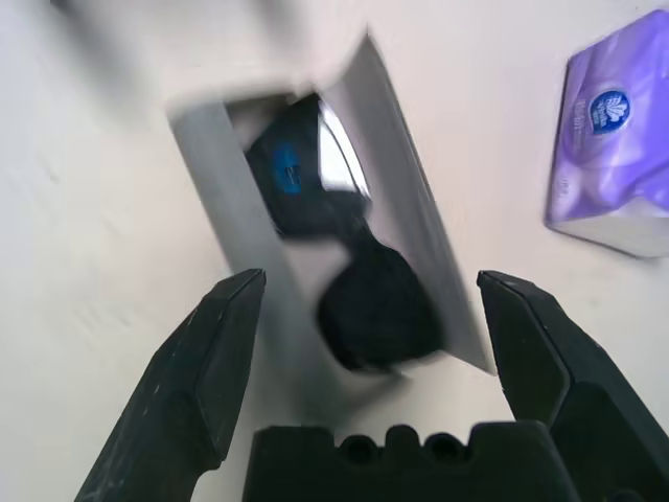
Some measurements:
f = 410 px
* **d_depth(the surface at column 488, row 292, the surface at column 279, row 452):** 58 mm.
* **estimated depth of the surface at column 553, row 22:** 273 mm.
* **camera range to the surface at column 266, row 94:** 175 mm.
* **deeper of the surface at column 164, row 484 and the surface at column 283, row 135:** The surface at column 283, row 135.
